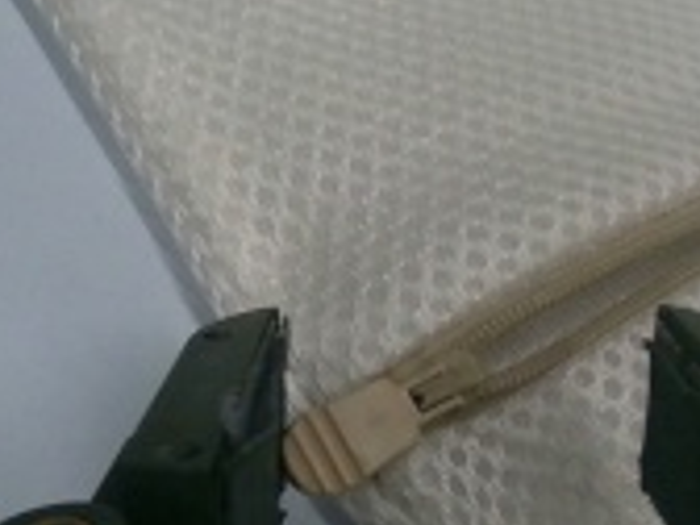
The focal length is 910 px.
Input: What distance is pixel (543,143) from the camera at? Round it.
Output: Close to 14cm.
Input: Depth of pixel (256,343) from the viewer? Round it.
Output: Roughly 9cm.
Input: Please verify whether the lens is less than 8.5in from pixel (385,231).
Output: Yes.
